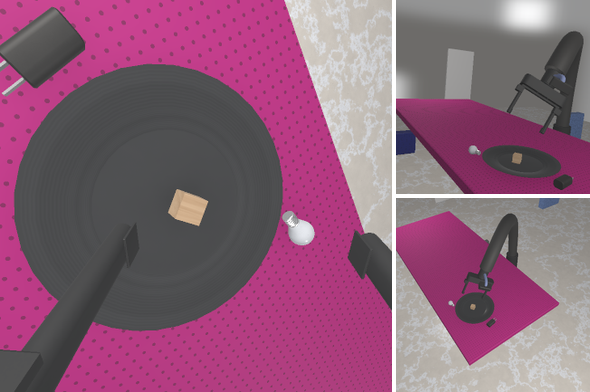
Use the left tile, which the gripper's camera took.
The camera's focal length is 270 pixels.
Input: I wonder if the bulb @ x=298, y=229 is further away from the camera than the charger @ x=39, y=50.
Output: Yep
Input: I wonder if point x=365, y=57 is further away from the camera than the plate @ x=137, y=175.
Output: Yep
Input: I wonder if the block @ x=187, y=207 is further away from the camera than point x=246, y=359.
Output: Nope
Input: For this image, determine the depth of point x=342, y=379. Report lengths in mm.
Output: 397 mm
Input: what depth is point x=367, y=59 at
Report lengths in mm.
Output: 1298 mm
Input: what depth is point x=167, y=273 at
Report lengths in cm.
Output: 25.6 cm
